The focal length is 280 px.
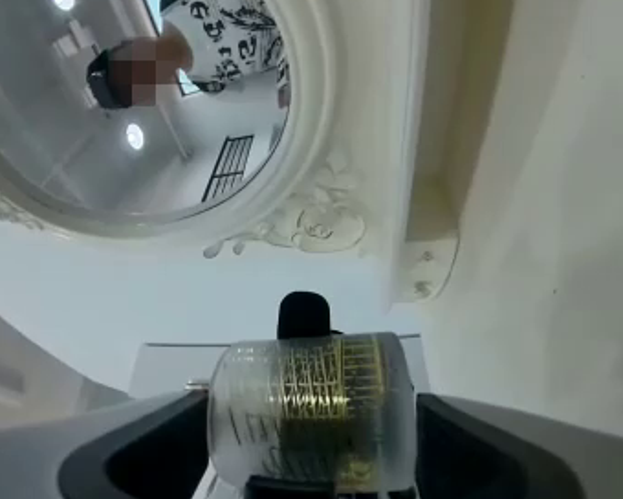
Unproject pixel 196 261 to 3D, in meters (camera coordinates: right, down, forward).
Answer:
(-0.242, 0.025, 0.558)

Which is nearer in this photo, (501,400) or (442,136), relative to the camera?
(501,400)

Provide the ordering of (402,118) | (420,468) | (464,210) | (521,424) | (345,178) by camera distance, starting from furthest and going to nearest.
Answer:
(345,178) > (464,210) > (402,118) > (420,468) > (521,424)

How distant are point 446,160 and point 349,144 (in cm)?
13.5

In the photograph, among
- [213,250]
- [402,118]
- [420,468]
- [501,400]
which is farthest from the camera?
[213,250]

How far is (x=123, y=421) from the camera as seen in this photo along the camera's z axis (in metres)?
0.066

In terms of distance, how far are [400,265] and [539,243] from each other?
0.586ft

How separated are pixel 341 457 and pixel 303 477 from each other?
0.018 metres

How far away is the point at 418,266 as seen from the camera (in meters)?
0.350

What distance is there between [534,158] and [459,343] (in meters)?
0.285

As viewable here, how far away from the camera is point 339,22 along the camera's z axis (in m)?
0.220

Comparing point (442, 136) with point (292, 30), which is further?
point (442, 136)

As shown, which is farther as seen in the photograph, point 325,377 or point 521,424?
point 325,377

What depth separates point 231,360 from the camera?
101 millimetres

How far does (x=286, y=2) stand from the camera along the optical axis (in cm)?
20.1

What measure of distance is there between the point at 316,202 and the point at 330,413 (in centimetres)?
35.4

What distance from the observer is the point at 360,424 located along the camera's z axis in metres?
0.088

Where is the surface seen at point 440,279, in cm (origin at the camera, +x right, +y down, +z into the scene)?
(18.4, 4.3, 37.3)

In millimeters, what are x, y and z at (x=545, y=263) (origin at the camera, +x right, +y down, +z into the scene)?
(182, 10, 178)

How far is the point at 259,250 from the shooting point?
0.527 metres

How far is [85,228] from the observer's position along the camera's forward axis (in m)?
0.463

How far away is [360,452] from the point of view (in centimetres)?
8.7

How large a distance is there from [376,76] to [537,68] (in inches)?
6.24
